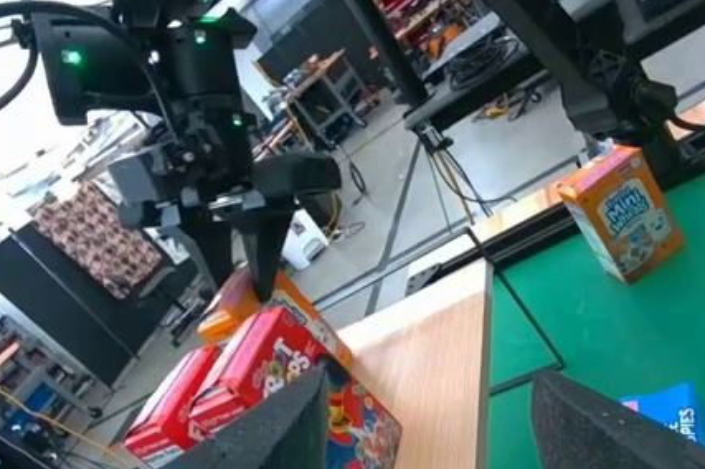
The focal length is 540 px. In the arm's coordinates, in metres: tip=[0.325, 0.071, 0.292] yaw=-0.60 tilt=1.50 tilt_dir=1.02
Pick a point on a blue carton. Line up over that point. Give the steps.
Blue carton: pixel (672, 407)
Spot straight below the gripper: below the picture
Error right in the picture ≈ 0.050 m
Error up in the picture ≈ 0.132 m
Picture right, in the arm's axes = (cos(yaw), sin(yaw)) = (cos(-0.60), sin(-0.60)) = (0.825, -0.565)
Picture up, in the arm's axes = (-sin(yaw), cos(yaw)) = (0.565, 0.825)
Move = error right × picture right + error up × picture up = 0.050 × (0.825, -0.565) + 0.132 × (0.565, 0.825) = (0.116, 0.081) m
New position = tip + move = (0.325, 0.071) + (0.116, 0.081) = (0.441, 0.152) m
Length of the move = √(0.116² + 0.081²) = 0.141 m
Lined up to begin with (within 0.02 m)? 0.141 ≥ 0.02, so no
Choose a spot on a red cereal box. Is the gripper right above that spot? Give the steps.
Red cereal box: pixel (164, 435)
Spot straight below the gripper: below the picture
Error right in the picture ≈ -0.188 m
Error up in the picture ≈ 0.151 m
Picture right, in the arm's axes = (cos(yaw), sin(yaw)) = (cos(-0.60), sin(-0.60)) = (0.825, -0.565)
Picture up, in the arm's axes = (-sin(yaw), cos(yaw)) = (0.565, 0.825)
Move = error right × picture right + error up × picture up = -0.188 × (0.825, -0.565) + 0.151 × (0.565, 0.825) = (-0.070, 0.231) m
New position = tip + move = (0.325, 0.071) + (-0.070, 0.231) = (0.255, 0.302) m
Length of the move = √((-0.070)² + 0.231²) = 0.241 m
Lined up (within 0.02 m)? 0.241 ≥ 0.02, so no
